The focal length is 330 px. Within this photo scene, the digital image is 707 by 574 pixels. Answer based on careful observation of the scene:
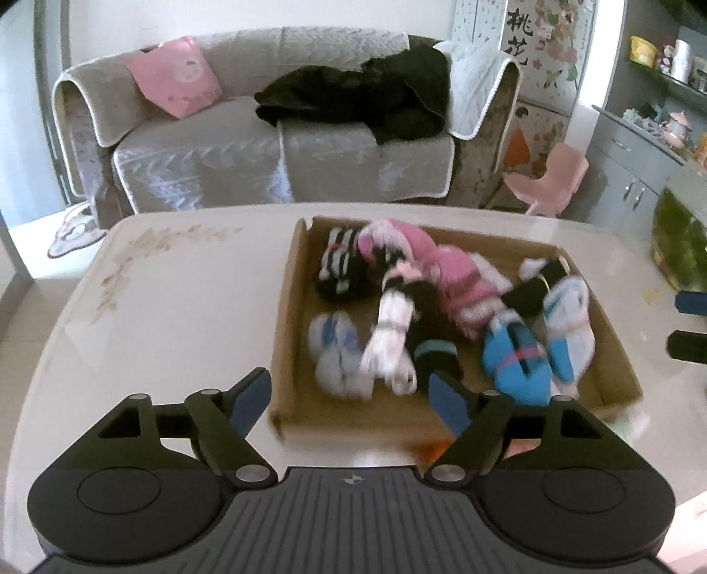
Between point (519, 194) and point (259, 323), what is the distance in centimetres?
126.0

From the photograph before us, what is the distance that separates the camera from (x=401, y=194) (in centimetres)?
113.3

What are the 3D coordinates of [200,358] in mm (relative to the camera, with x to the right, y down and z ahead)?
(-138, 52, 274)

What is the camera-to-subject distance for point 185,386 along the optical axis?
25.2 cm

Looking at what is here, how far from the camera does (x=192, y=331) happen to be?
29.3cm

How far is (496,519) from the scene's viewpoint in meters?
0.044

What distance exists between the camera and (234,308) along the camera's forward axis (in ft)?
1.046

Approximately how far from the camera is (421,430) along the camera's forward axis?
0.202m

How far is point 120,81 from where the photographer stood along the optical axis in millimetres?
772

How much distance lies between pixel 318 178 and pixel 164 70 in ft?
2.739

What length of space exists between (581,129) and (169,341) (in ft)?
5.662

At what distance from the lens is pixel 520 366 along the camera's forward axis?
9.48 inches

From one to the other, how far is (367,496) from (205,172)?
112.5 cm

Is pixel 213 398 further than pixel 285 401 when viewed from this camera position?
No

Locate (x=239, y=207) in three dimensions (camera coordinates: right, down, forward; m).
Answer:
(-0.166, -0.138, 0.451)

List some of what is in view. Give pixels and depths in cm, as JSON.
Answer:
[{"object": "tabletop", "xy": [177, 309], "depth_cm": 31.0}, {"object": "cardboard box", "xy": [287, 309], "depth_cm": 25.8}]

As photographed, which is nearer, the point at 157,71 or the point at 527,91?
the point at 157,71

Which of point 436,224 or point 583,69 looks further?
point 583,69
